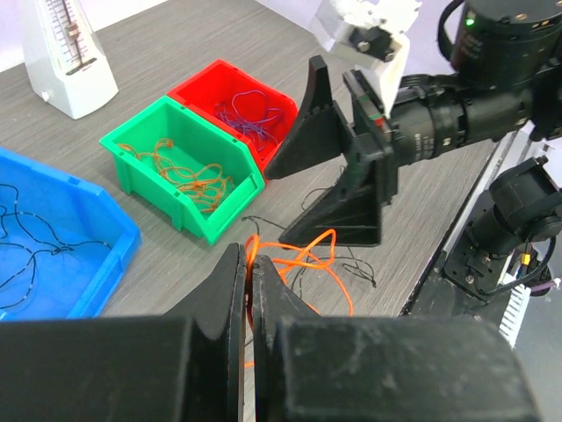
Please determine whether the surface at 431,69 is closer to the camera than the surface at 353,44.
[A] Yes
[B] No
B
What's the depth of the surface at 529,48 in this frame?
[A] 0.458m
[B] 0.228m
B
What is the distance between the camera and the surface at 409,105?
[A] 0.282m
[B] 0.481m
A
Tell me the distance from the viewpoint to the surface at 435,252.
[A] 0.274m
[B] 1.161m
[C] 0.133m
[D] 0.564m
D
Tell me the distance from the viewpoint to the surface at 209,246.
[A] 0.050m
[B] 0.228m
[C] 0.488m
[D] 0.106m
C
